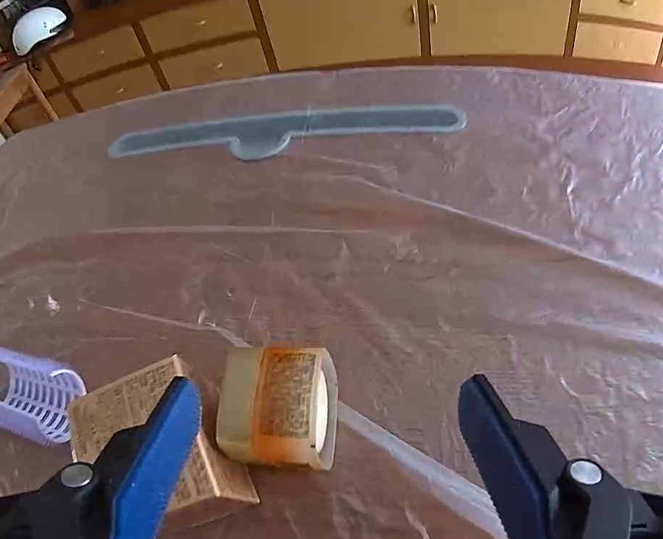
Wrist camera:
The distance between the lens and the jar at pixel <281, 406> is 0.147 m.
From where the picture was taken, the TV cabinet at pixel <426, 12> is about 1.347 m away.
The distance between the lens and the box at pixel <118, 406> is 0.152 m.
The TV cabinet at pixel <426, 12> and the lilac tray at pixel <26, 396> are 1.586 m apart.
